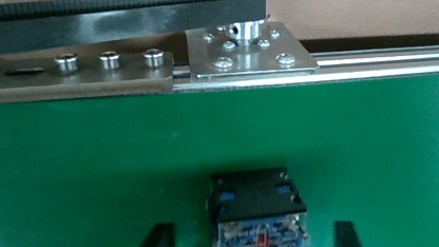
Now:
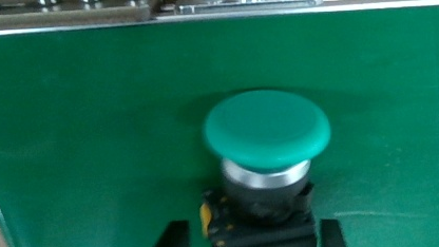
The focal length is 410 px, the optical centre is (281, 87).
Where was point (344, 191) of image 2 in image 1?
[326, 224]
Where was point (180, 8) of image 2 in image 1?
[198, 77]
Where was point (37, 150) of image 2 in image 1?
[47, 207]
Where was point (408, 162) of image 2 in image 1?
[380, 197]
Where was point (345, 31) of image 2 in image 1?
[337, 95]
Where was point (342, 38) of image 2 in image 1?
[334, 101]
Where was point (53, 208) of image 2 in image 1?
out of view
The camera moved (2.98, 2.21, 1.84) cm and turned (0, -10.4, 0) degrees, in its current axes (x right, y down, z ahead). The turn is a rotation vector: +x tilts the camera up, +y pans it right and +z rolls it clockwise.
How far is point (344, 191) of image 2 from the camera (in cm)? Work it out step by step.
In image 1: (326, 224)
Lens distortion: small
Without the rotation = (326, 224) rotated by (0, 10.4, 0) degrees = (404, 229)
Shift in x = 404 - 344 = 60 px
Pixels from centre = 404 - 281 = 123 px
Depth = (focal length * move right - pixels from centre * move ahead) / shift = (410 * 2.98 - 123 * 1.84) / 60 = (1221.8 - 226.32) / 60 = 995.48 / 60 = 16.6 cm
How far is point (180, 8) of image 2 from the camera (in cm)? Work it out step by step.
In image 1: (198, 77)
Lens distortion: small
Without the rotation = (198, 77) rotated by (0, 10.4, 0) degrees = (274, 77)
Shift in x = 274 - 180 = 94 px
Pixels from centre = 274 - 281 = -7 px
Depth = (focal length * move right - pixels from centre * move ahead) / shift = (410 * 2.98 - (-7) * 1.84) / 94 = (1221.8 - (-12.88)) / 94 = 1234.68 / 94 = 13.1 cm
